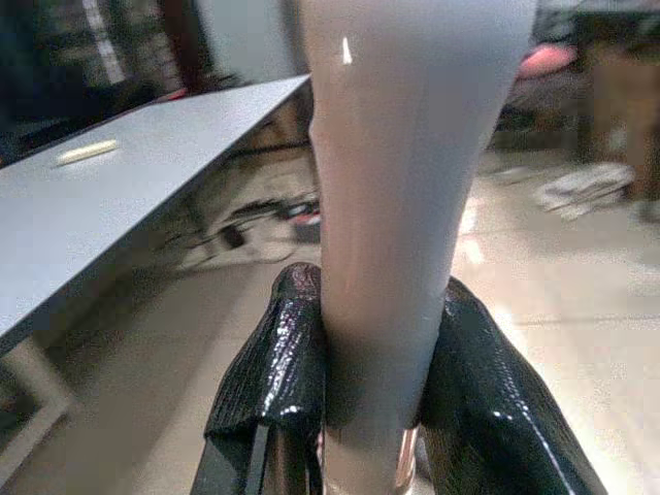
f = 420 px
I'd like the distance from the camera to the spot at pixel (391, 288). Answer in cm. A rough figure will do.
=> 6 centimeters
Is the spot at pixel (57, 165) more remote from the camera than the spot at pixel (402, 325)? Write 1 for yes and 0 for no.
=> 1
What is the Euclidean distance between the spot at pixel (395, 367) and the spot at pixel (402, 325)? Answer in cm. A rough figure will do.
=> 1 centimeter
Tell which is farther away: the spot at pixel (405, 284) or the spot at pixel (35, 161).
=> the spot at pixel (35, 161)
So which is further, the spot at pixel (41, 175) or the spot at pixel (395, 367)?
=> the spot at pixel (41, 175)
